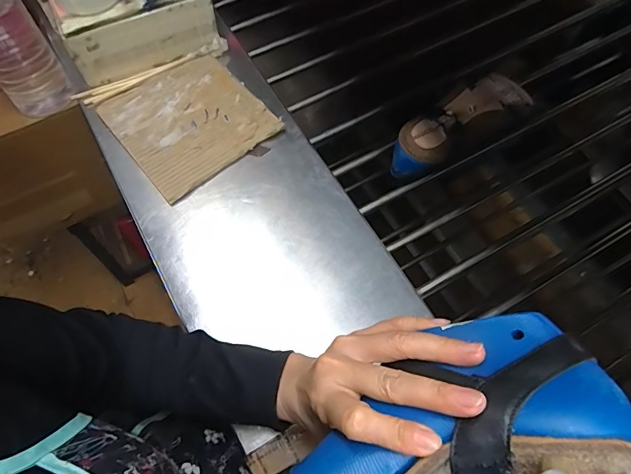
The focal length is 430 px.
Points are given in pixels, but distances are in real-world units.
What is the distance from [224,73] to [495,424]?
0.534 metres

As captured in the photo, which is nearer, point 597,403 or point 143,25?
point 597,403

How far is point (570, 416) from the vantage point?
8.08 inches

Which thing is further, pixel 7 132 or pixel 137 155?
pixel 7 132

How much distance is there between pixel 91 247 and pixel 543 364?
1.215m

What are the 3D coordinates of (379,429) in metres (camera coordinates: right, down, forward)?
(0.032, 0.097, 0.218)

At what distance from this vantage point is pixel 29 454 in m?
0.202

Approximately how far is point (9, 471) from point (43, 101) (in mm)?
614

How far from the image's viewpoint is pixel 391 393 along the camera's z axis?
0.234m

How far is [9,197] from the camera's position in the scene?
762 mm

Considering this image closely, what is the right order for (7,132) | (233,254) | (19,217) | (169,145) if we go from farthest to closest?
(19,217) → (7,132) → (169,145) → (233,254)

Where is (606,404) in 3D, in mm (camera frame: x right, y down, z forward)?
(136, 79, 207)

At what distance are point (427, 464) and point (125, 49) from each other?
0.583 m

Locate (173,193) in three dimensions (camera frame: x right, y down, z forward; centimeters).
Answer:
(-17.2, -5.2, 51.5)

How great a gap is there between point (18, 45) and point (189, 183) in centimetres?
32.8

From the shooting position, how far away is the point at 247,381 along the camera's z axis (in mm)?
330

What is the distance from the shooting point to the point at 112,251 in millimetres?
1203

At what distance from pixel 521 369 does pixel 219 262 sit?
337 millimetres

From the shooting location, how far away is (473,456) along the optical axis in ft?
0.691

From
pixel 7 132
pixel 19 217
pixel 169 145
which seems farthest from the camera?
pixel 19 217

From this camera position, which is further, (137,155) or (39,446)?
(137,155)

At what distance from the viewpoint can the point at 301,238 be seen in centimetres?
50.1

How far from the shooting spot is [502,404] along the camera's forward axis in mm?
216
